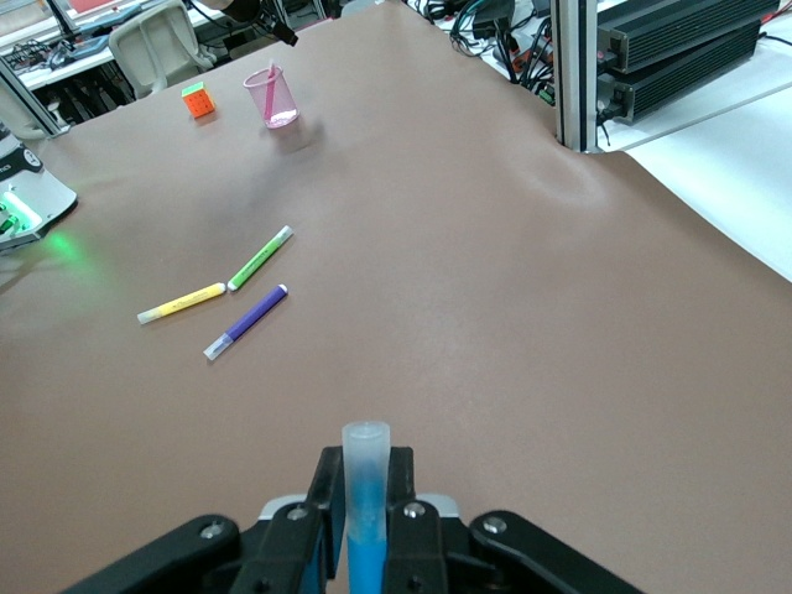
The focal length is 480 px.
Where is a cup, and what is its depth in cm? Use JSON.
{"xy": [267, 87], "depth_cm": 100.9}
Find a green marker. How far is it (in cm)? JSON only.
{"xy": [279, 240], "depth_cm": 72.1}
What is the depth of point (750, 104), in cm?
66.0
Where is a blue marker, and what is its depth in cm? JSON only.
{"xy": [274, 297], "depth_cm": 62.9}
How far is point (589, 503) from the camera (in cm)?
36.5
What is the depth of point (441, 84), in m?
0.98
